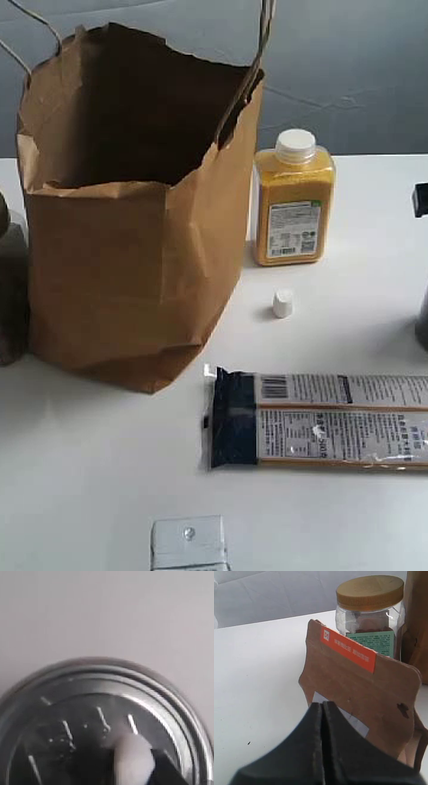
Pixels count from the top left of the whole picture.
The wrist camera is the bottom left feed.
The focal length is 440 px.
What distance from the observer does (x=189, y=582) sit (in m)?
0.257

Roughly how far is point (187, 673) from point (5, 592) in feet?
0.368

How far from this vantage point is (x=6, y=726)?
5.02 inches

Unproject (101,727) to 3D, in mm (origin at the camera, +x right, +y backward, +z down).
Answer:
(-2, -131, 15)

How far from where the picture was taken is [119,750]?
11.6cm

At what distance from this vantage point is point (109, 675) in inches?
5.08

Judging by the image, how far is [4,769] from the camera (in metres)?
0.128

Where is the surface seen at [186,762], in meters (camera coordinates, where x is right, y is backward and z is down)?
(0.024, -0.132, 0.025)

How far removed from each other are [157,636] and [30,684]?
0.457 feet

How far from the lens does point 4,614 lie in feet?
0.813

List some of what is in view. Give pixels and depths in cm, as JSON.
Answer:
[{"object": "metal can", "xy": [10, 751], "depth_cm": 12.8}]

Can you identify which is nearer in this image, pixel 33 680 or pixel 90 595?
pixel 33 680

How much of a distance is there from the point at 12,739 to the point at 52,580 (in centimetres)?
14.2

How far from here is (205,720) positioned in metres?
0.255

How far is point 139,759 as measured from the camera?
10.8 centimetres

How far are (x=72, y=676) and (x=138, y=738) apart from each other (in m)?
0.026

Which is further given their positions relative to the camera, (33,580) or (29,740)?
(33,580)

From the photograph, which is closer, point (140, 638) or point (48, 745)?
point (48, 745)
